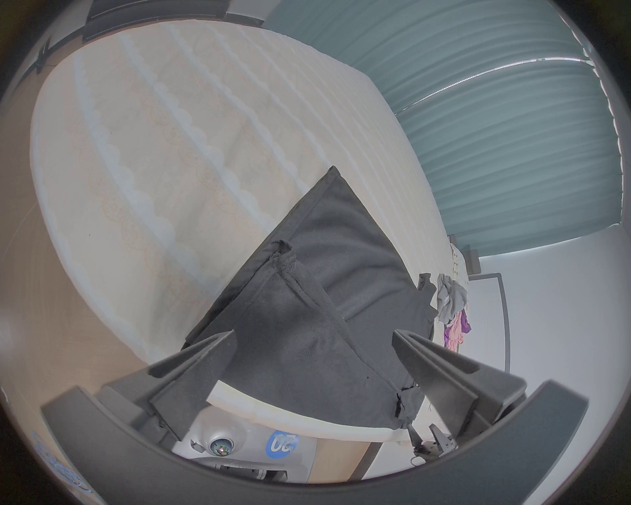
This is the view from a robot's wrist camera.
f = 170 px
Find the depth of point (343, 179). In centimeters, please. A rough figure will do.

About 26 centimeters.

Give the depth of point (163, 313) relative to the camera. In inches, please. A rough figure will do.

That's 4 inches.

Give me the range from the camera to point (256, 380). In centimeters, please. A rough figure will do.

13 centimeters, roughly.

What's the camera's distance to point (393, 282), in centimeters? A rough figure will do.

32 centimeters from the camera.

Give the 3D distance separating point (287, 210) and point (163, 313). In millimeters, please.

About 153 millimeters, straight-line.

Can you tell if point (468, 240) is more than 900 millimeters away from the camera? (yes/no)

Yes

